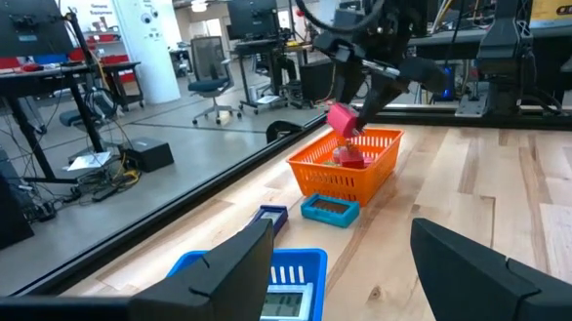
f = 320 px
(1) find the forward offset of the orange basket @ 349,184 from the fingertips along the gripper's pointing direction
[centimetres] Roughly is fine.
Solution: 26 centimetres
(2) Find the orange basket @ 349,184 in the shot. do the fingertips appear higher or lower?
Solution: lower
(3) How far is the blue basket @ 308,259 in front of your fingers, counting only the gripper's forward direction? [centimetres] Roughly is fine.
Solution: 10 centimetres
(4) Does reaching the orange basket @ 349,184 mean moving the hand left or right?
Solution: right
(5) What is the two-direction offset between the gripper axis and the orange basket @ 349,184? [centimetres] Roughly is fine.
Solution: 3 centimetres to the right / 9 centimetres down
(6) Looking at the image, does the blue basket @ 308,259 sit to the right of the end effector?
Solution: no
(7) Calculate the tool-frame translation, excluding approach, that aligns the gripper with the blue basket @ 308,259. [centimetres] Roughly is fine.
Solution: 2 centimetres to the left / 8 centimetres down
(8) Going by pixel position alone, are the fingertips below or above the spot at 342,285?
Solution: above
